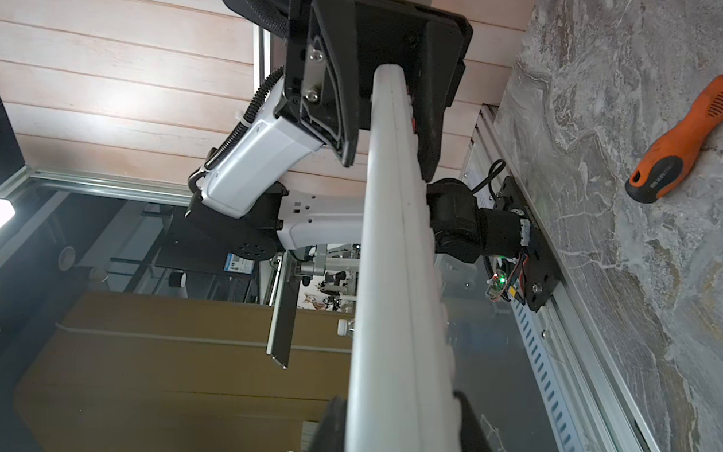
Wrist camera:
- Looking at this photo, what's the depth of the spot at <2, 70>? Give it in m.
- Around 0.750 m.
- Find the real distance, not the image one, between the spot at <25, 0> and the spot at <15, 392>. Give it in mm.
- I get 2349 mm.
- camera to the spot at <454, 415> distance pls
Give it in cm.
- The spot at <454, 415> sits about 6.9 cm away.
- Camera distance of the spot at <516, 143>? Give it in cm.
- That's 58.1 cm.
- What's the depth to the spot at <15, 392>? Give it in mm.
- Estimated at 2264 mm.
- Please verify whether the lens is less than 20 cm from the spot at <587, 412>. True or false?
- False
